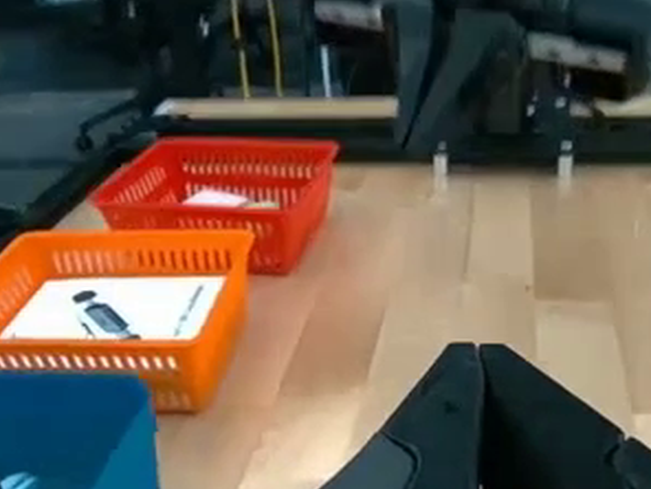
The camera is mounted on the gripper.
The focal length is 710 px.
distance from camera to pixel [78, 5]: 1.896 m.
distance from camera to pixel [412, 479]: 0.063 m.
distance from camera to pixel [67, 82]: 3.711 m.
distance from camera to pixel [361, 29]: 0.400 m.
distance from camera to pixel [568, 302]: 0.436 m.
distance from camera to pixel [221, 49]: 2.779 m.
